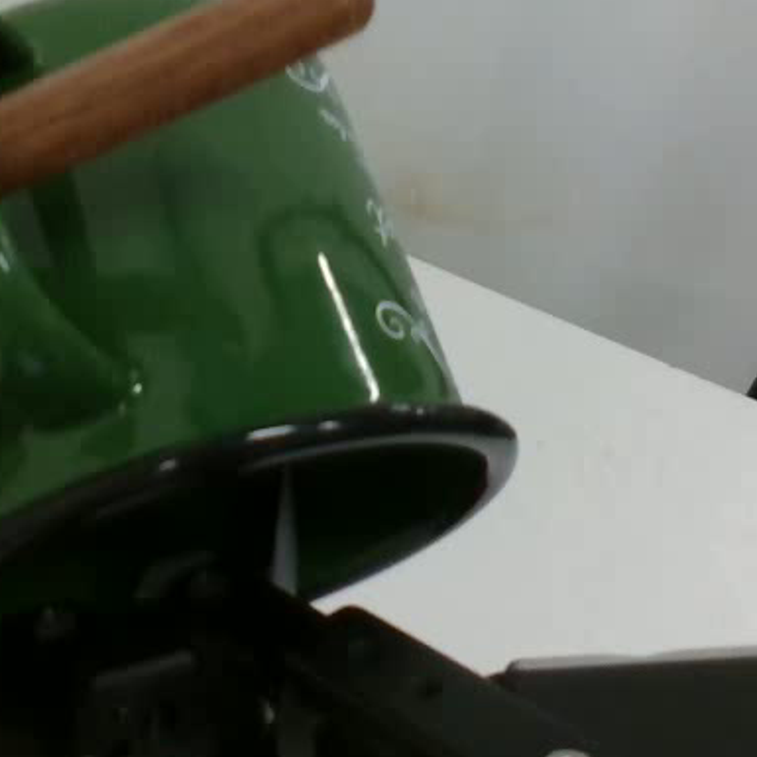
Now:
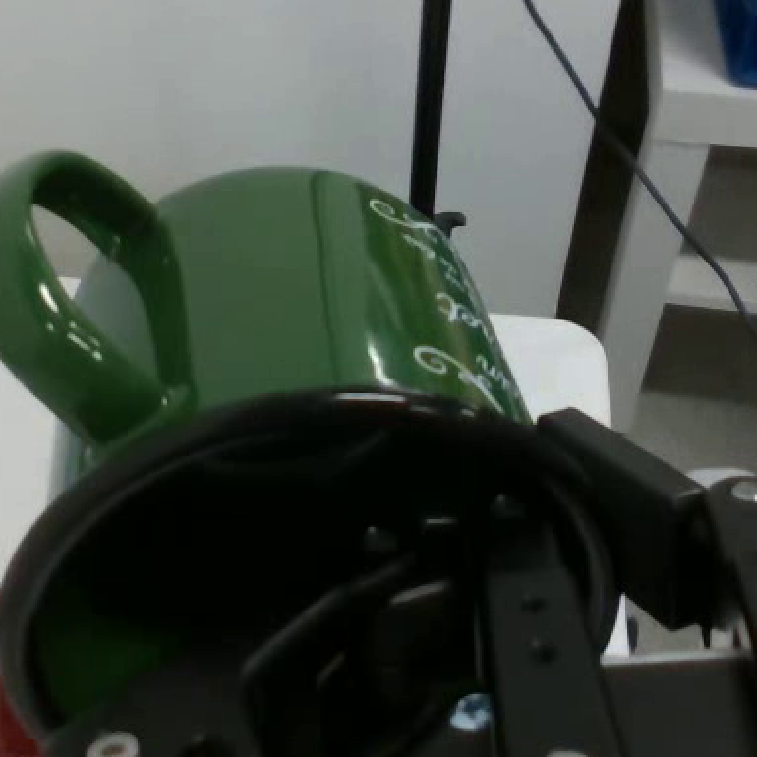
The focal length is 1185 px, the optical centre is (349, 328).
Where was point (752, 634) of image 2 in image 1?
on the gripper
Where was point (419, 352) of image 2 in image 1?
moved
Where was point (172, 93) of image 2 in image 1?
[516, 106]
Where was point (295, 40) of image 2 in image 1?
[680, 88]
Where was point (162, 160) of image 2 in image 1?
[474, 175]
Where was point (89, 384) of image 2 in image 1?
moved
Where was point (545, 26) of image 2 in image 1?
out of view
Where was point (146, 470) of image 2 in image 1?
moved
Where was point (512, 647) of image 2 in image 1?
on the gripper
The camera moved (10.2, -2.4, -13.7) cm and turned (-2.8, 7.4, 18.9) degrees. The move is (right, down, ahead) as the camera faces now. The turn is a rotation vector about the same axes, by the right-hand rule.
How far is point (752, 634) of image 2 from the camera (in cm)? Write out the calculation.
In image 1: it moves with the camera, so can't triangulate
Estimated depth ≈ 11.2 cm
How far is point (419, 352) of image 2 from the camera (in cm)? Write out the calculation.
In image 1: it moved, so can't triangulate
Estimated depth ≈ 15.6 cm
